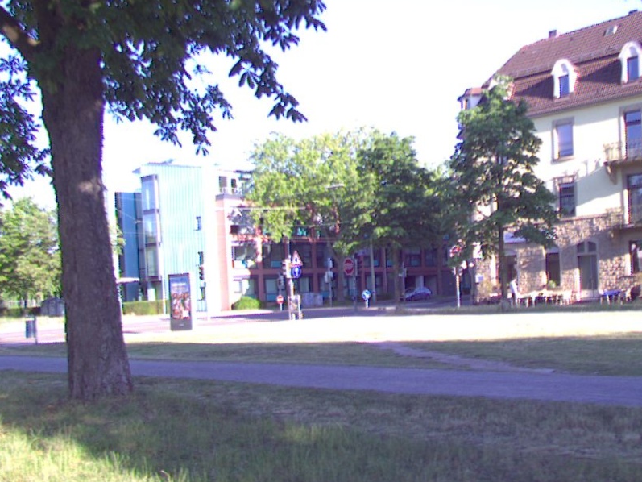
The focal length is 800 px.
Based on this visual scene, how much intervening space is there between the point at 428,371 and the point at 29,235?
189 feet

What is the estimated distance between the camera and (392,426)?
729cm

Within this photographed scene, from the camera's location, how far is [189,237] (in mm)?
78033

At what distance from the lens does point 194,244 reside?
77.5 metres

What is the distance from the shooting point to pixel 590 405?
7117 millimetres

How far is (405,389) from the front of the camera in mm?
9381

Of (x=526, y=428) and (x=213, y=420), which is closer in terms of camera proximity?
(x=526, y=428)

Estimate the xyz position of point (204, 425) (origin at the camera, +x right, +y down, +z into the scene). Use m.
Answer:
(-1.12, 1.74, 7.81)

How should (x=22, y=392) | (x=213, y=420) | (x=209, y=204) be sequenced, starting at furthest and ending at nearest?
1. (x=209, y=204)
2. (x=22, y=392)
3. (x=213, y=420)

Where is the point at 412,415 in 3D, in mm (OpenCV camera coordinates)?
(886, 1636, 7623)

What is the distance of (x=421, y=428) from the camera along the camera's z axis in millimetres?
7059

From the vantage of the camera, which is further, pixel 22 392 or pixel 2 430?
pixel 22 392

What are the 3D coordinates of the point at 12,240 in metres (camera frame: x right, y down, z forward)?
(-25.76, 0.13, 70.43)

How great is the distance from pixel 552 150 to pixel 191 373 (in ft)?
127

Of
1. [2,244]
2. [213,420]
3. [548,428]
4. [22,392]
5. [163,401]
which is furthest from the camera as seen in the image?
[2,244]

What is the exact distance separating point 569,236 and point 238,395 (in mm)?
40258

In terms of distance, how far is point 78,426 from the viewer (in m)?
8.15

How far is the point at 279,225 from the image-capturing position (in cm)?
7382

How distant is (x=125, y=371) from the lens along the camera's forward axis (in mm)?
9997

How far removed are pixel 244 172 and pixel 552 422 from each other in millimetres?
75196

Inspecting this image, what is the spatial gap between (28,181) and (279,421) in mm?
7635

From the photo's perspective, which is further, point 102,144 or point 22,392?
point 22,392

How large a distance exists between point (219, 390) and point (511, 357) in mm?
5328
